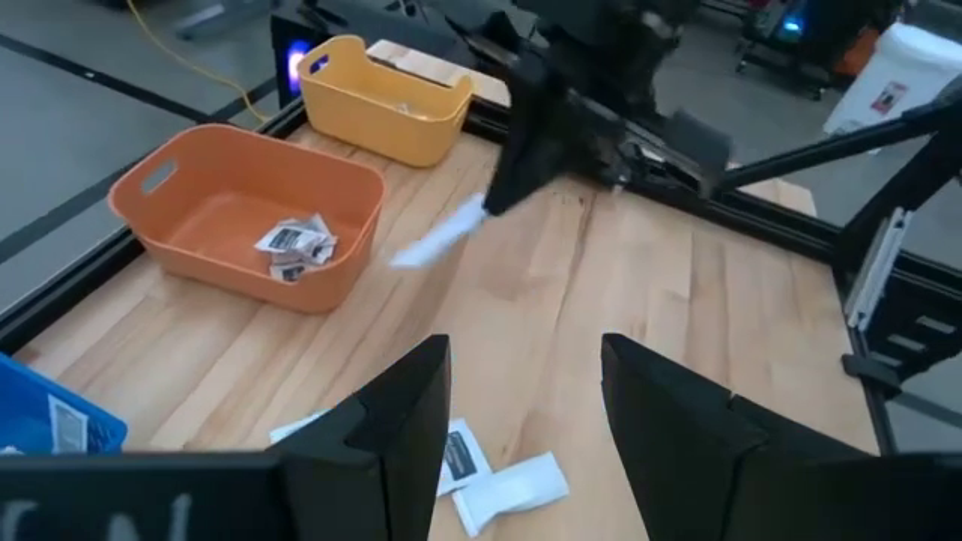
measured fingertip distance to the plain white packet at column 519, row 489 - 299 millimetres
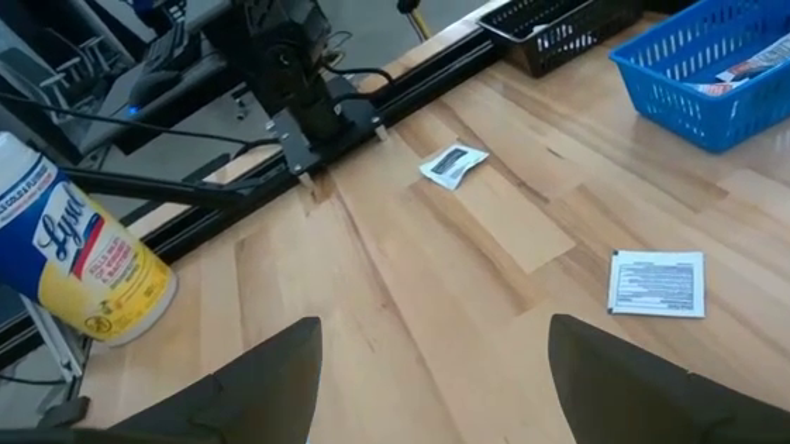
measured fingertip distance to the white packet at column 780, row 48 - 422 millimetres
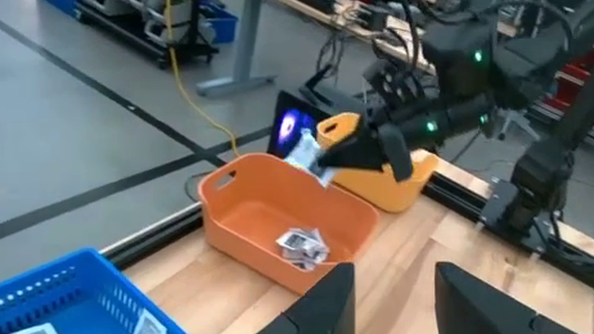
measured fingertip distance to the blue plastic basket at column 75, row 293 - 405 millimetres
